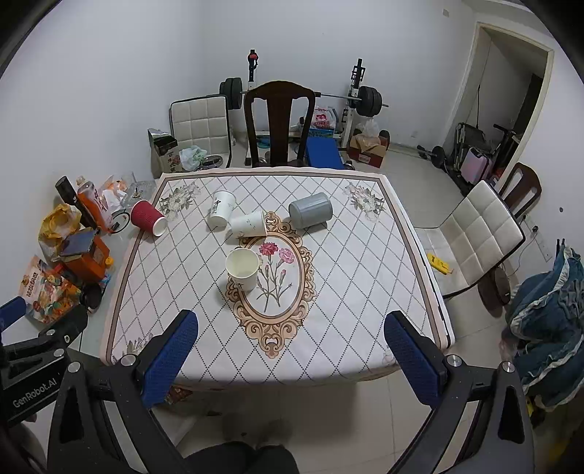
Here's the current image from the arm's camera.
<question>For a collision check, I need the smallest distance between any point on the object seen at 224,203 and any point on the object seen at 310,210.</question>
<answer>~6.3 inches</answer>
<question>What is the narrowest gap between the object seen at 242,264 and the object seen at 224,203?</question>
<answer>~6.0 inches</answer>
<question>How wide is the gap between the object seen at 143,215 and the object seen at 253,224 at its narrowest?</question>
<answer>~8.4 inches</answer>
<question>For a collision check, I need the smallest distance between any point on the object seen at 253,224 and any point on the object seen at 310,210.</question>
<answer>~3.1 inches</answer>
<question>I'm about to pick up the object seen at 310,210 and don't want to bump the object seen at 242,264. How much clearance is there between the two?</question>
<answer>~6.7 inches</answer>
